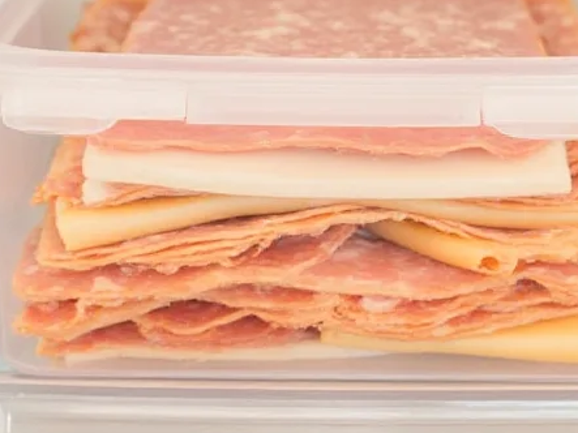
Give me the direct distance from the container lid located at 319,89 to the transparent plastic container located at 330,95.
0.3cm
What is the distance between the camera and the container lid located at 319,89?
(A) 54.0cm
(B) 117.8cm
A
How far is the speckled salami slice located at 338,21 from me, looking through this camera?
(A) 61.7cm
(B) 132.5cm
A
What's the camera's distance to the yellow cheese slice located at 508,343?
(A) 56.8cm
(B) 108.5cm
A
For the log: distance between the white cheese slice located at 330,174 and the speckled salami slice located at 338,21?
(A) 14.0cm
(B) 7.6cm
B
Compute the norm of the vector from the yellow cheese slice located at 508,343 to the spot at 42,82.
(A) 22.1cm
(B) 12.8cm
B
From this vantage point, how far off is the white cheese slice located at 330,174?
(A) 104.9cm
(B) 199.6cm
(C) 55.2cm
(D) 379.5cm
C
